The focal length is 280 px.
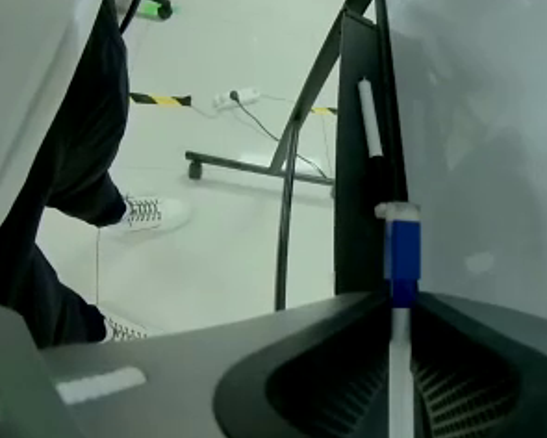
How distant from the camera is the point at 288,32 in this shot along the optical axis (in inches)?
46.25

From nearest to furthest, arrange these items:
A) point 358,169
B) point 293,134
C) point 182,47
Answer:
point 358,169 < point 293,134 < point 182,47

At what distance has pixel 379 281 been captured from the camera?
16.0 cm

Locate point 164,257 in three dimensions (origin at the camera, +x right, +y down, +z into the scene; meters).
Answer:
(-0.323, 0.115, 0.899)

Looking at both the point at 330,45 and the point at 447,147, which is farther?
the point at 330,45

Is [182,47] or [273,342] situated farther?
[182,47]

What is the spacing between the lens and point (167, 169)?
0.955 metres

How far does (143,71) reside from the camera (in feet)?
3.351

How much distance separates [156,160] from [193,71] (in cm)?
38.2

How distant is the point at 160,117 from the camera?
991mm

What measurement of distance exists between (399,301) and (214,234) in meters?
0.852

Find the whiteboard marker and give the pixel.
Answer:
(397, 381)

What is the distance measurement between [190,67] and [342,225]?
1.128 m

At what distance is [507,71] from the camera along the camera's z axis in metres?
0.083

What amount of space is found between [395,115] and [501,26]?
10.5 centimetres

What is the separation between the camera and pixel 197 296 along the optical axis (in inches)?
35.05

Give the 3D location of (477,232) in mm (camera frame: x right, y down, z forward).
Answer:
(88, 11, 103)

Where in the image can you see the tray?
(360, 132)

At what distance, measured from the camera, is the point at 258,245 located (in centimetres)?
93.6
